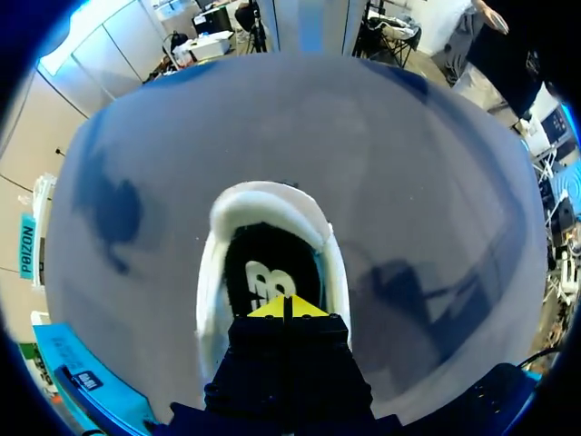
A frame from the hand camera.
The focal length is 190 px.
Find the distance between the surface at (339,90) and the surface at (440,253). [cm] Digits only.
25.9
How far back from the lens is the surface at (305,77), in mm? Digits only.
237
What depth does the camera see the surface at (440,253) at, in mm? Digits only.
172
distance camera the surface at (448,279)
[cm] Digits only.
16.4
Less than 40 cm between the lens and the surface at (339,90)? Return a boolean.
True
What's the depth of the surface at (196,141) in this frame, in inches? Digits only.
8.7
